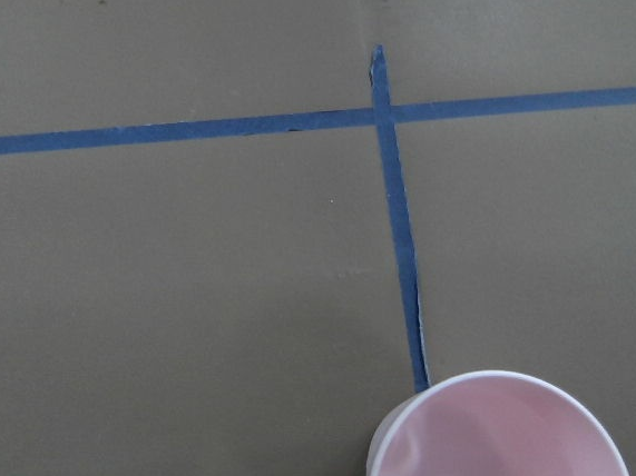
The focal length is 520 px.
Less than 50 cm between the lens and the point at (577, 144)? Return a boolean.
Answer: True
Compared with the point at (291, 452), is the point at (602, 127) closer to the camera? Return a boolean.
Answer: False
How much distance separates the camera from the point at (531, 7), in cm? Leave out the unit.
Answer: 29.1
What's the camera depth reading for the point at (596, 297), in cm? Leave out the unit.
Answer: 24.9
